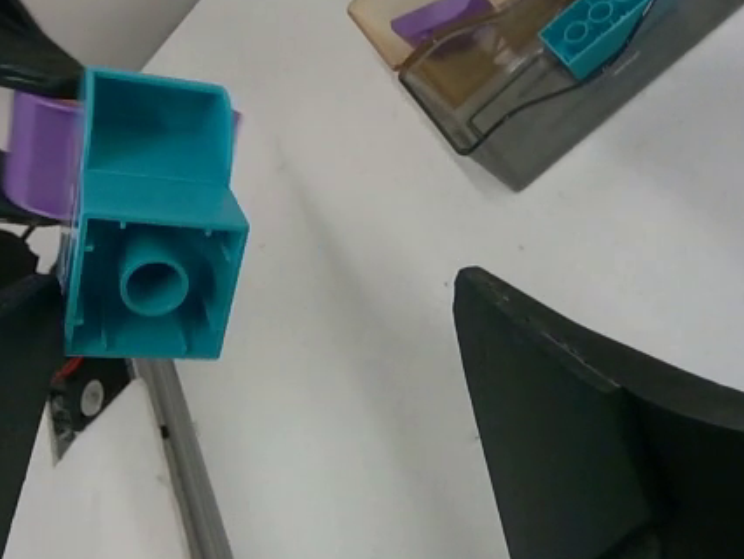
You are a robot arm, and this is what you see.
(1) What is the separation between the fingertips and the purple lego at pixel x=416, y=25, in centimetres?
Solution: 34.0
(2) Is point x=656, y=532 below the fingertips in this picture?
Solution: yes
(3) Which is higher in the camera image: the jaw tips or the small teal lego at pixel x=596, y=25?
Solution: the small teal lego at pixel x=596, y=25
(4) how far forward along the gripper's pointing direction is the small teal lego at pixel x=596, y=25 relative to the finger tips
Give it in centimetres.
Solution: 23.0
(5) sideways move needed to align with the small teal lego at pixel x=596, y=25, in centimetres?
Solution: 17.8 right
